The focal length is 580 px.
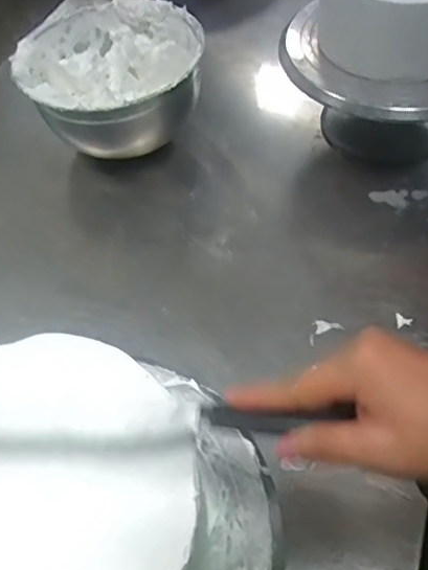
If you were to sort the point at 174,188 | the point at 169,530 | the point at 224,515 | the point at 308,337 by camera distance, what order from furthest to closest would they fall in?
the point at 174,188 → the point at 308,337 → the point at 224,515 → the point at 169,530

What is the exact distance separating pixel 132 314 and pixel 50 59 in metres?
0.39

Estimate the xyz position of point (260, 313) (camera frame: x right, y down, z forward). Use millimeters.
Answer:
(52, 31, 654)

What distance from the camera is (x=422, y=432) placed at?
0.884ft

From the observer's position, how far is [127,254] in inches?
29.02

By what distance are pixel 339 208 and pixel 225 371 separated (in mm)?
255

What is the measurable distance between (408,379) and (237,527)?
0.645 feet

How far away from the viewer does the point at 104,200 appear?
0.78 meters

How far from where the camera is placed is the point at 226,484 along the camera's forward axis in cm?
42.5

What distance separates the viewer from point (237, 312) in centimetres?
65.6

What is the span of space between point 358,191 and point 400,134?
0.329 ft

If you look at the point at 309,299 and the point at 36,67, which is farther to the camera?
the point at 36,67

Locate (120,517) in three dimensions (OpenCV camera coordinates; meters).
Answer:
(-0.052, 0.129, 0.331)

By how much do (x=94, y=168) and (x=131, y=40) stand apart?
0.651 ft

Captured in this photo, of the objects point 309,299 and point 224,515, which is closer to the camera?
point 224,515

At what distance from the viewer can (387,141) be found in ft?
2.53

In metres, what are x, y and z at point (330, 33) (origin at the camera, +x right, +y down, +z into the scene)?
(0.141, -0.304, 0.694)

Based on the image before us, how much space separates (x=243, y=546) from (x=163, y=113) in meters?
0.58

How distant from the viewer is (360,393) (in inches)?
11.01

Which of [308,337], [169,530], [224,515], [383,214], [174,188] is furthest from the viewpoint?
[174,188]

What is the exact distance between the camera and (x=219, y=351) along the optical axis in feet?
2.07

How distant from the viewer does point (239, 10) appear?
111.8cm

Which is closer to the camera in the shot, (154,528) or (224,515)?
(154,528)
